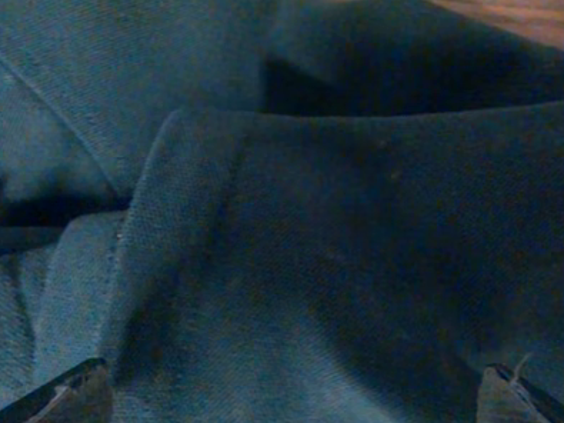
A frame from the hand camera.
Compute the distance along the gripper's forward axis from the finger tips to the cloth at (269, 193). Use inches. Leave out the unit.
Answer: 1.3
